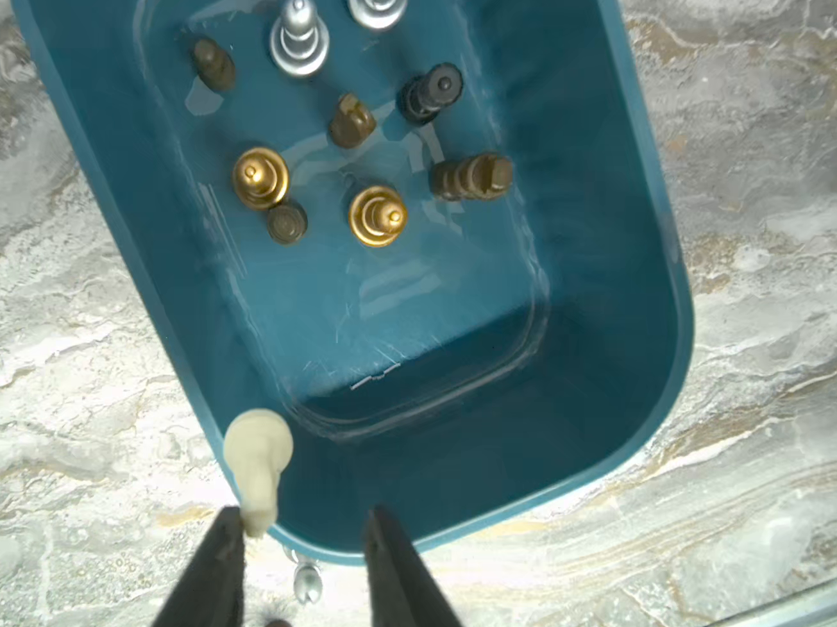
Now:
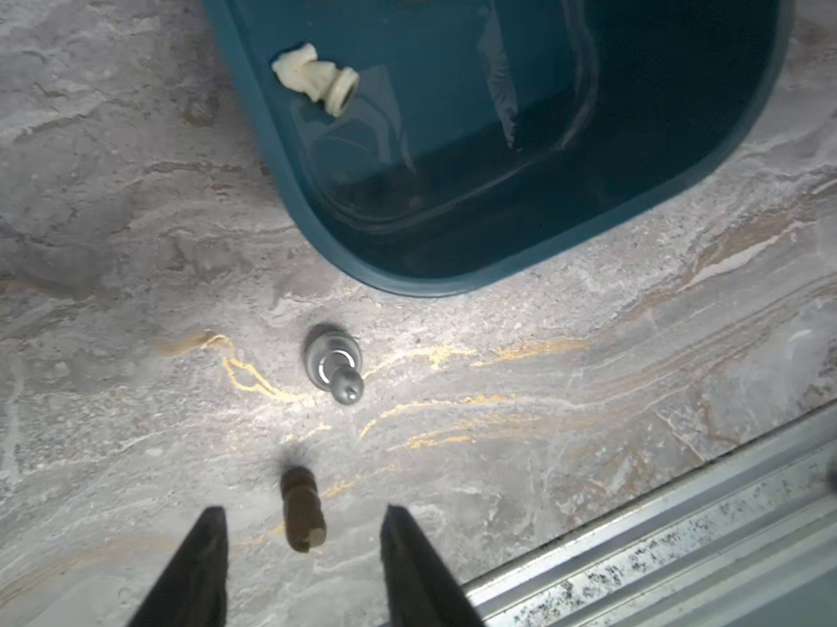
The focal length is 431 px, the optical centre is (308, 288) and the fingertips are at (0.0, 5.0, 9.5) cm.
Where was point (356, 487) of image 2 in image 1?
out of view
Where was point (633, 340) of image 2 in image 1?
[597, 523]
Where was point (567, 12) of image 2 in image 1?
[523, 243]
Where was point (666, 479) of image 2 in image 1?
out of view
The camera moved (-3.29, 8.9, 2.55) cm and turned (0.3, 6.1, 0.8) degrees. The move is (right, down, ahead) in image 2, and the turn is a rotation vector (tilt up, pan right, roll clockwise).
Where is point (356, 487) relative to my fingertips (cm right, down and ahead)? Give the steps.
Match in image 1: out of view, so can't triangulate
Depth by eye ≈ 20.5 cm
Right of the camera ≈ 2.3 cm
Down from the camera ≈ 8.9 cm
From the fingertips = (right, down, depth) - fingertips = (2.3, 8.9, 20.5) - (0.0, 5.0, 9.5) = (2.3, 3.9, 11.0) cm
If I closed now, would that point be between the fingertips? no
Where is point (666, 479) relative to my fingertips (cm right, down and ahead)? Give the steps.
Match in image 1: out of view, so can't triangulate
Depth by eye ≈ 22.5 cm
Right of the camera ≈ 18.8 cm
Down from the camera ≈ 9.4 cm
From the fingertips = (right, down, depth) - fingertips = (18.8, 9.4, 22.5) - (0.0, 5.0, 9.5) = (18.8, 4.4, 13.0) cm
If I closed now, would that point be between the fingertips? no
